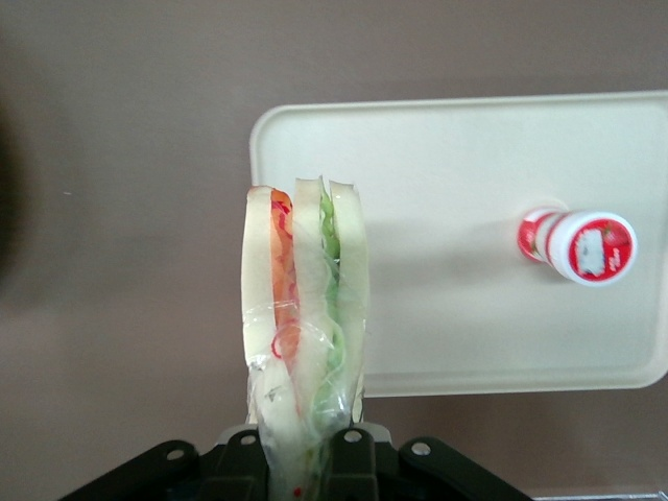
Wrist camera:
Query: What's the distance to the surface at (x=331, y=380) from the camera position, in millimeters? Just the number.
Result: 122
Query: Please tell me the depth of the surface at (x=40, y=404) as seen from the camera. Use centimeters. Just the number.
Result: 40
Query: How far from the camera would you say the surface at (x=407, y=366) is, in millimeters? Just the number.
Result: 386
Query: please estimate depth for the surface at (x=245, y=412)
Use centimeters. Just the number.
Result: 40
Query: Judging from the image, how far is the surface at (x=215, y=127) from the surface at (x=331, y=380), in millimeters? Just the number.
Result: 287
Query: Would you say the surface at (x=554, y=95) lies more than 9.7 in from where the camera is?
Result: yes
